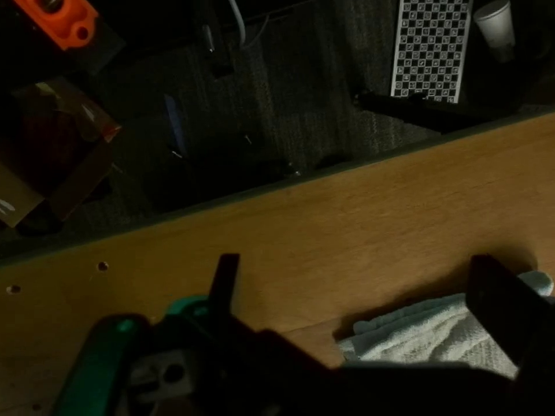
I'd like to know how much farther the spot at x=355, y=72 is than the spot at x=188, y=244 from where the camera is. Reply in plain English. 86.2 cm behind.
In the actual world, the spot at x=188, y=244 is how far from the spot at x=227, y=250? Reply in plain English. Just about 3.4 cm.
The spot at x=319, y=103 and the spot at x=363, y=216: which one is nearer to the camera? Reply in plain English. The spot at x=363, y=216, I think.
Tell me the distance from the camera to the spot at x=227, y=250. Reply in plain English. The depth is 37.8 cm.
